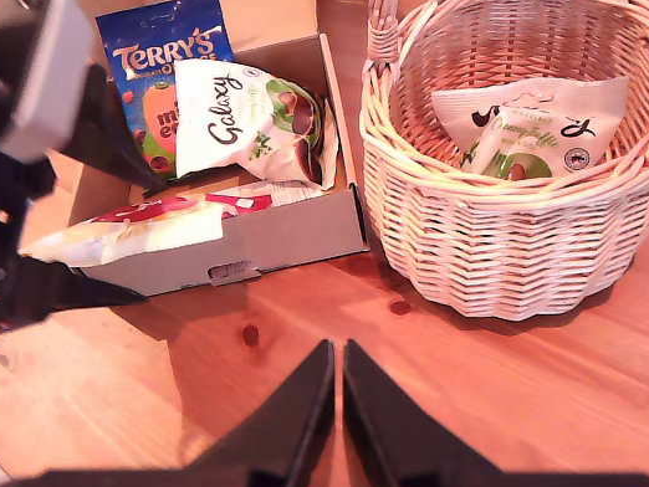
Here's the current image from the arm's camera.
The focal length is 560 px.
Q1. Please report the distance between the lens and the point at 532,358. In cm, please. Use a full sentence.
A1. The point at 532,358 appears at a camera distance of 33.3 centimeters.

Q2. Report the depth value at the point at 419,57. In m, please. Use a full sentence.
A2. The point at 419,57 has a depth from the camera of 0.375 meters.

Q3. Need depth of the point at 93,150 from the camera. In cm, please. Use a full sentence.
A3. The point at 93,150 has a depth from the camera of 33.3 centimeters.

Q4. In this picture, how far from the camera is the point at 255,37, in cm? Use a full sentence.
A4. The point at 255,37 lies at roughly 50.5 centimeters from the camera.

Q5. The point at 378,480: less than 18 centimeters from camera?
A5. yes

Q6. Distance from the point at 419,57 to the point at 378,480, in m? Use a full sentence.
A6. A straight line from the point at 378,480 to the point at 419,57 would be 0.335 meters long.

